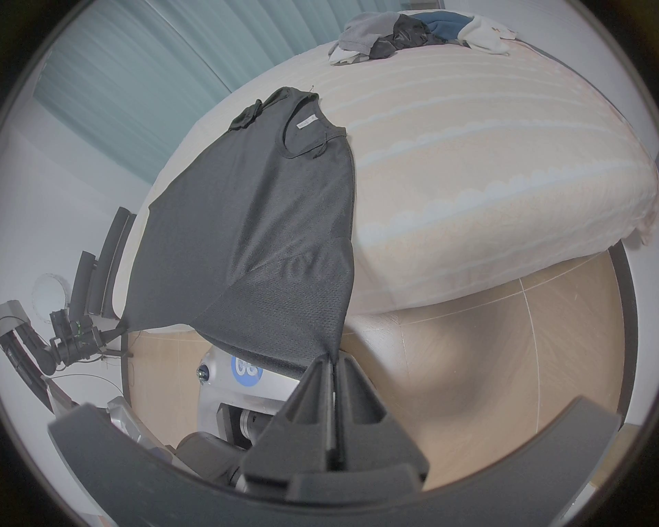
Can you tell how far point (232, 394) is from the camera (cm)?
It's about 30.0 centimetres away.
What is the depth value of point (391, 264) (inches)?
5.8 inches.
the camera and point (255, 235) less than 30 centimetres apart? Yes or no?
Yes
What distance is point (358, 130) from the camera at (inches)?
Close to 7.0 inches.
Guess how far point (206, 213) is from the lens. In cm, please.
Depth: 23.2 centimetres.
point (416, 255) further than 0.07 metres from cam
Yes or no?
Yes
